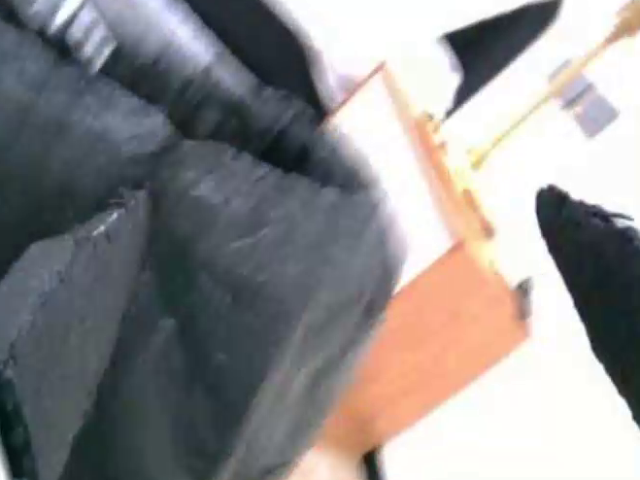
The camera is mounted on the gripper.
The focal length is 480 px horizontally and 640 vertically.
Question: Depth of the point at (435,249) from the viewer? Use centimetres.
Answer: approx. 75.0 centimetres

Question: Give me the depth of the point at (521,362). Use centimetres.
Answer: approx. 95.3 centimetres

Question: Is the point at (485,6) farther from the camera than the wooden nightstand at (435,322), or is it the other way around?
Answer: the point at (485,6)

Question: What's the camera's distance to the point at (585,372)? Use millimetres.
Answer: approx. 881 millimetres

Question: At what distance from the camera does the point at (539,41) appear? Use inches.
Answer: approx. 46.8 inches

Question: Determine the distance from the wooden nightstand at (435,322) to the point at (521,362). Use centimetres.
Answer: approx. 24.4 centimetres

